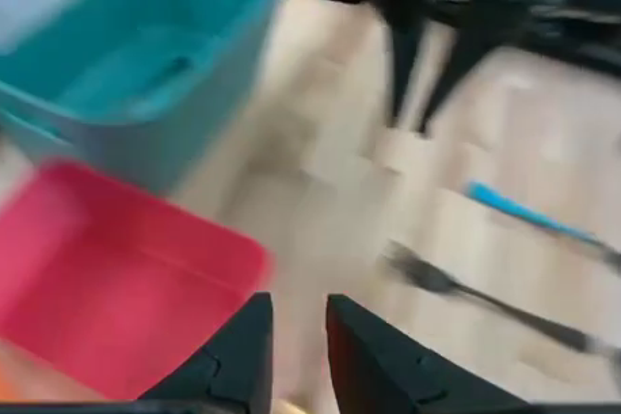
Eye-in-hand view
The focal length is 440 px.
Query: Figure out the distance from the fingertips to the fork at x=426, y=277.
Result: 0.285 m
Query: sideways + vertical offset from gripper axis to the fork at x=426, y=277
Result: right by 0.127 m and down by 0.102 m
